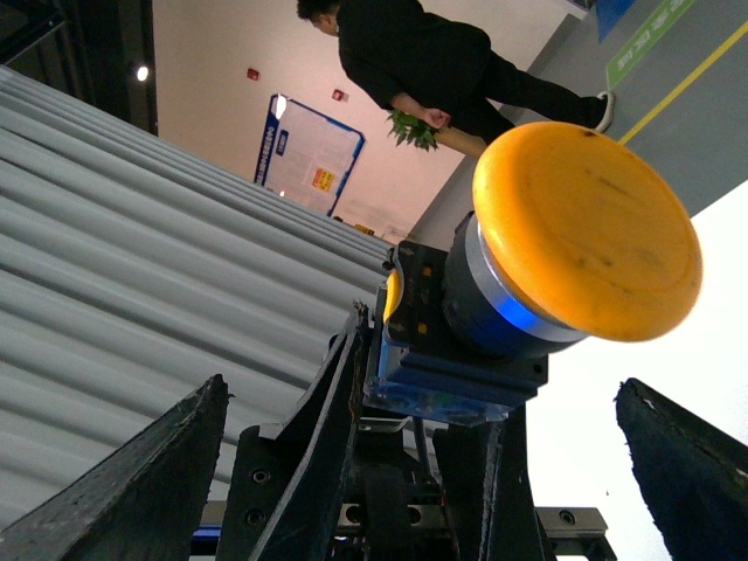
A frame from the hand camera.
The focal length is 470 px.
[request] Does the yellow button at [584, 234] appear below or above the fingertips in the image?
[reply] Above
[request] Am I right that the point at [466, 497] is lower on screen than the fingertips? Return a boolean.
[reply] True
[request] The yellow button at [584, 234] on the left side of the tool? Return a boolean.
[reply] False
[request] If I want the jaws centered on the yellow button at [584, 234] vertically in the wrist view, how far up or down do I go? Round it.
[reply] Up 0.04 m
